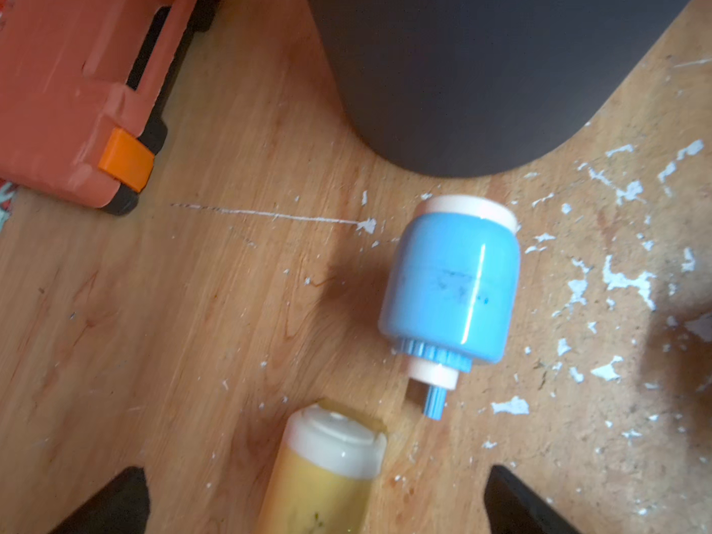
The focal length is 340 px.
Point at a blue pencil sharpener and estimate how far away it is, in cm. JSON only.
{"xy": [446, 311], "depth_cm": 14.1}
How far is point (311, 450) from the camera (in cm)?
14.4
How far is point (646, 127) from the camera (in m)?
0.21
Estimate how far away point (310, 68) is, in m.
0.28
